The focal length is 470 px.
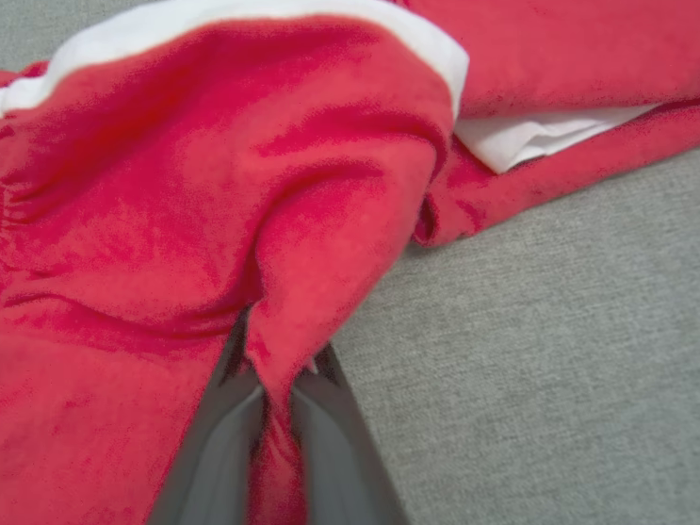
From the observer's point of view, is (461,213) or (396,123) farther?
(461,213)

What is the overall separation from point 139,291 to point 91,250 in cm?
1.9

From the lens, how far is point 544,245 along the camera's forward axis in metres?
0.154

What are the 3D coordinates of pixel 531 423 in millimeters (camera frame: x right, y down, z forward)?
(48, 43, 133)

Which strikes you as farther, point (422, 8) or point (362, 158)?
point (422, 8)

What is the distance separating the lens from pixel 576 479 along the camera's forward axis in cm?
12.9

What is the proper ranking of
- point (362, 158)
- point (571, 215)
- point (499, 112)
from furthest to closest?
1. point (571, 215)
2. point (499, 112)
3. point (362, 158)

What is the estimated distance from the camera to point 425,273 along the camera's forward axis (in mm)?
148

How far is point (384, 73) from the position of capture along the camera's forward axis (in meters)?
0.098

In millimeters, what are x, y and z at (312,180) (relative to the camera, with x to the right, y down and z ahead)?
(-8, -17, 95)

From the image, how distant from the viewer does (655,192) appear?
164 millimetres

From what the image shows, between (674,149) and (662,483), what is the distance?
0.331 ft

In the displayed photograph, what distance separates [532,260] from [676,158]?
6.3 centimetres

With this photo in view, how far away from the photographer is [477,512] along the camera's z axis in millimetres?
124

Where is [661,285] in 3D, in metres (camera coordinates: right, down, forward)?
(0.089, 0.007, 0.151)

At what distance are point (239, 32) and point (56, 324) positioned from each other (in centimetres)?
8.6

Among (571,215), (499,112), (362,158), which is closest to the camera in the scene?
(362,158)

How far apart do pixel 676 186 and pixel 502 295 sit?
70mm

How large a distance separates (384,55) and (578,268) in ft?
0.299

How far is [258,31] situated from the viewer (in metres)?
0.096

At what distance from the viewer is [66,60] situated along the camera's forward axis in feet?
0.331

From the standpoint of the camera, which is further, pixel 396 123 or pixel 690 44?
pixel 690 44

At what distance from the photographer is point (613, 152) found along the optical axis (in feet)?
0.522
